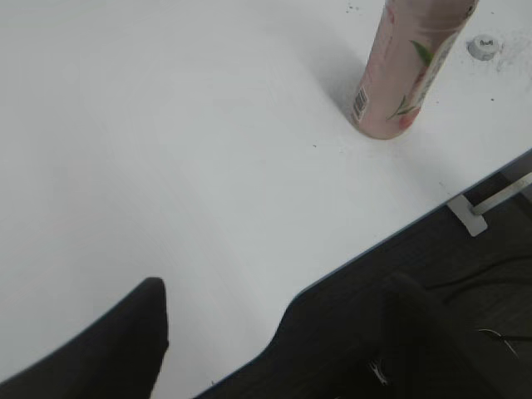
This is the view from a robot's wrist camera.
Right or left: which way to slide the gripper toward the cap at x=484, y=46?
right

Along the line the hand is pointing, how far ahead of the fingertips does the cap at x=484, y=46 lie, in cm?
36.2 centimetres

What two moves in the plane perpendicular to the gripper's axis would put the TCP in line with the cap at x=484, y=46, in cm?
22.5 centimetres to the right; 5.6 centimetres up

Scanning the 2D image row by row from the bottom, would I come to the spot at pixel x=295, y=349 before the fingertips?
yes

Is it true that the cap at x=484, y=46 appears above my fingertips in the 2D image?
yes

